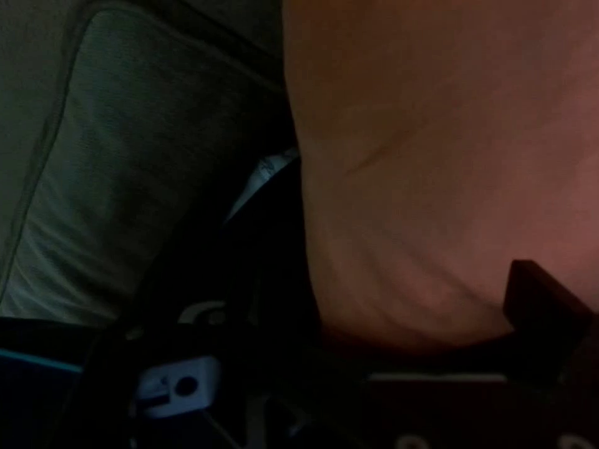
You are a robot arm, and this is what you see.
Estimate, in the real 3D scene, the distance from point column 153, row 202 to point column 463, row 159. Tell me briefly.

The distance is about 28.6 centimetres.

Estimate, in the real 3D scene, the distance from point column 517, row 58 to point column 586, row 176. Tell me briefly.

The distance is about 5.1 centimetres.

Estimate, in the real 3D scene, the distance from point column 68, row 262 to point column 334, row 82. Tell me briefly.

The distance is about 35.7 centimetres.

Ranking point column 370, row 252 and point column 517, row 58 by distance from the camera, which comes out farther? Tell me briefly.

Looks like point column 370, row 252.

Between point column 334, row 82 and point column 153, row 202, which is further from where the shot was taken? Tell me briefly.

Point column 153, row 202.

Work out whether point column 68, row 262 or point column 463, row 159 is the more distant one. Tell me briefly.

Looks like point column 68, row 262.

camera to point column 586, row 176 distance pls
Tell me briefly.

About 17.0 centimetres.

